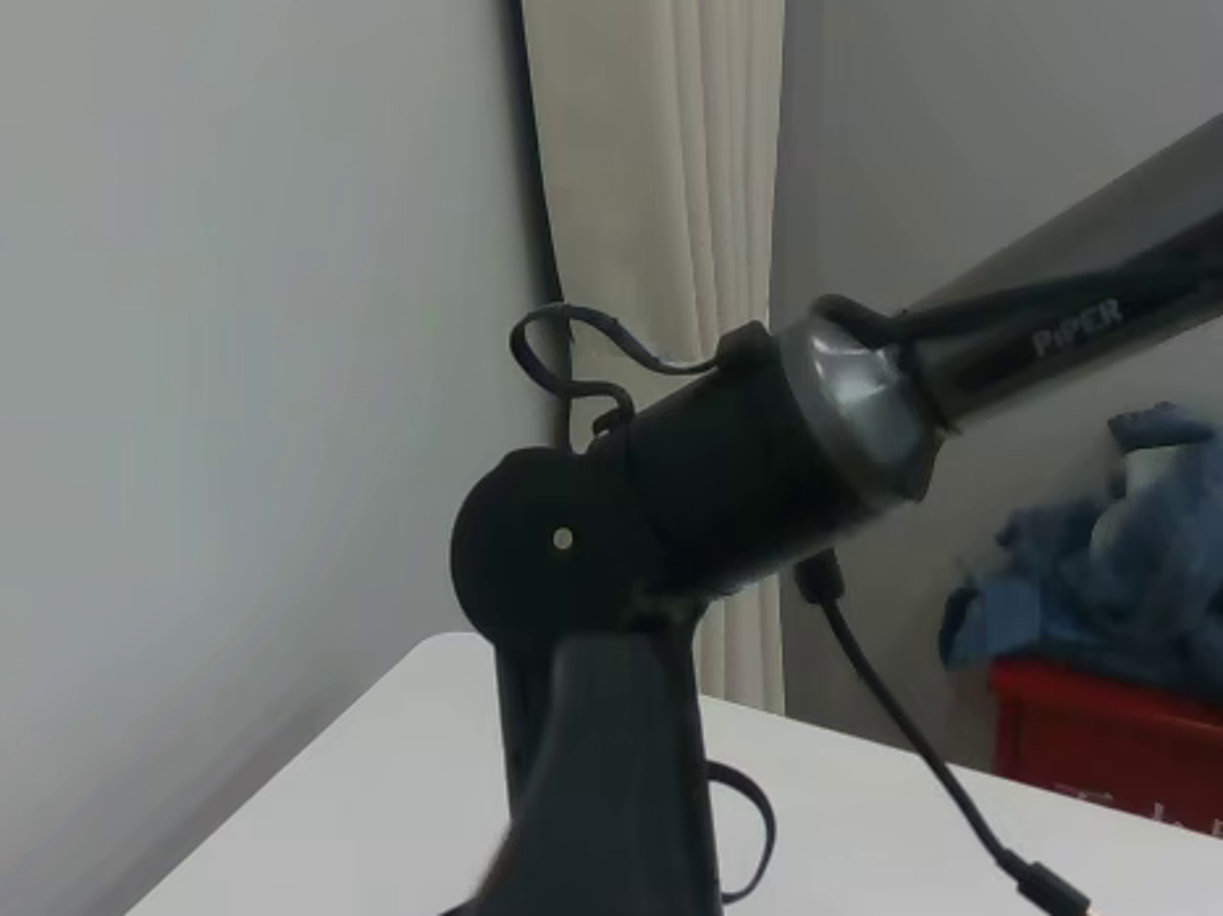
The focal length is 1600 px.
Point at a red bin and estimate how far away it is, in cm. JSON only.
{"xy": [1153, 746], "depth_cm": 155.6}
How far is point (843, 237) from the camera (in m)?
1.537
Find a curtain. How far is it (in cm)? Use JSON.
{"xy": [649, 66], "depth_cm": 126.7}
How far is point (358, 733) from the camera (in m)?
1.142
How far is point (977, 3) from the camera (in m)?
1.371
